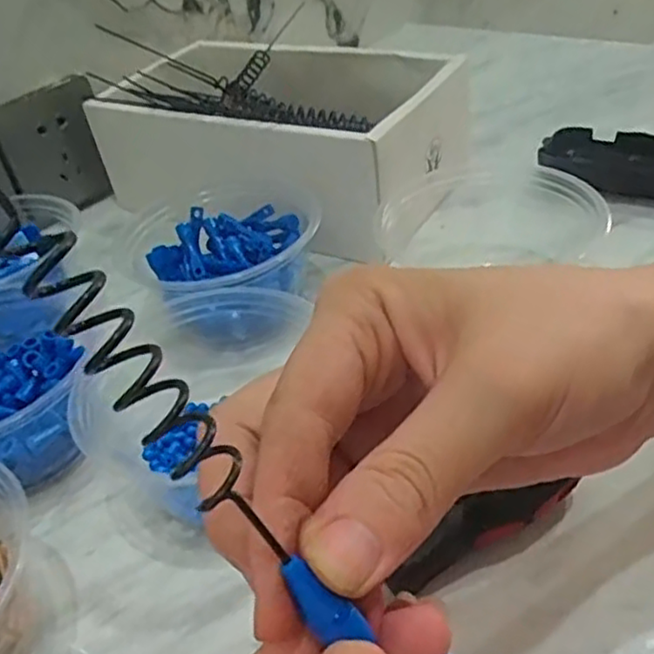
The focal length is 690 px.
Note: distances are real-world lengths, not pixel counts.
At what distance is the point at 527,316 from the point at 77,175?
461 millimetres

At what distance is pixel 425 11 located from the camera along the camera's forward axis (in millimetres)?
838

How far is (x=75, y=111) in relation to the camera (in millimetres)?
515

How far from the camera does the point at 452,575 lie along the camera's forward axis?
271mm

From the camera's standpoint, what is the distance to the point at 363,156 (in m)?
0.39

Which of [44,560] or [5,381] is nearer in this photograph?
[44,560]

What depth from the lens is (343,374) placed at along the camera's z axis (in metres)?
0.16

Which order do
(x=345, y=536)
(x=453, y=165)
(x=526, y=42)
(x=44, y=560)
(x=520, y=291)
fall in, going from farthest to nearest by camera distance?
(x=526, y=42)
(x=453, y=165)
(x=44, y=560)
(x=520, y=291)
(x=345, y=536)

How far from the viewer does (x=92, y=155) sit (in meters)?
0.54

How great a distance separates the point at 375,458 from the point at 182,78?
0.44m

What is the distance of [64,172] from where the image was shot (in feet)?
1.74

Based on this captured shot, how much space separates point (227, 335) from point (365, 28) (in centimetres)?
50.1

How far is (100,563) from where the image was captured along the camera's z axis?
11.66 inches

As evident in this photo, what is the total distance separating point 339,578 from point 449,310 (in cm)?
7.2

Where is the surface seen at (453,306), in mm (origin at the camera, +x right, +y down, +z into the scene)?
(32, -5, 173)

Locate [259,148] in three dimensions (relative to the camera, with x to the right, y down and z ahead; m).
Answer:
(-0.041, -0.109, 0.420)

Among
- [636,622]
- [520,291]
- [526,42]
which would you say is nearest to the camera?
[520,291]

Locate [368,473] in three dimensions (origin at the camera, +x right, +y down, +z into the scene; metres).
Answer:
(0.009, 0.031, 0.147)

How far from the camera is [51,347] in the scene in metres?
0.36

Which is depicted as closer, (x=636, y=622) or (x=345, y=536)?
(x=345, y=536)

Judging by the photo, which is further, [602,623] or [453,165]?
[453,165]

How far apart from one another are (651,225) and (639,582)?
10.01 inches

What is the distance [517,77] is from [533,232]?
0.26m
